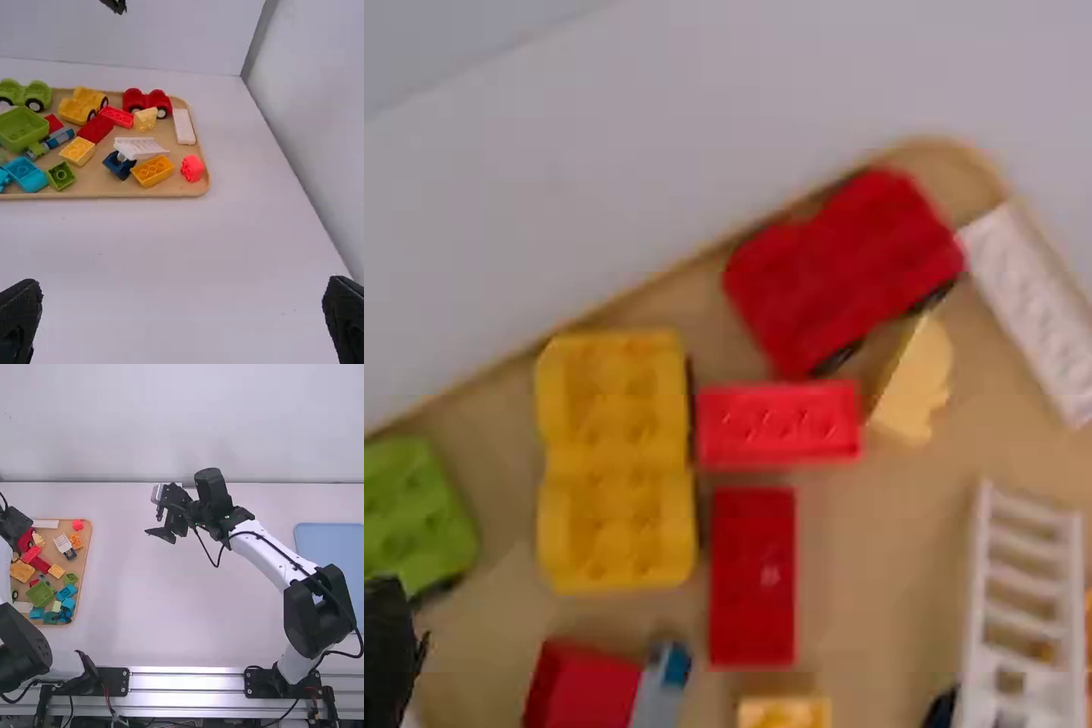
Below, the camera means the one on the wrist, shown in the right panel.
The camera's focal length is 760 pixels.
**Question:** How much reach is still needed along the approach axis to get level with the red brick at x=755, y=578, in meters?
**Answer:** about 0.140 m

